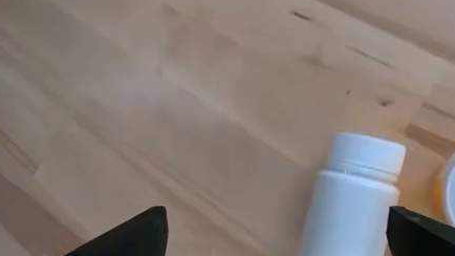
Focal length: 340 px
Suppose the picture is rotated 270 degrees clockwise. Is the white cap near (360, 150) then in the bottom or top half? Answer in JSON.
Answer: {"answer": "top"}
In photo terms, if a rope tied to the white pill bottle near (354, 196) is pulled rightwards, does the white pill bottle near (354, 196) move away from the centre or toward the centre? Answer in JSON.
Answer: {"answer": "away from the centre"}
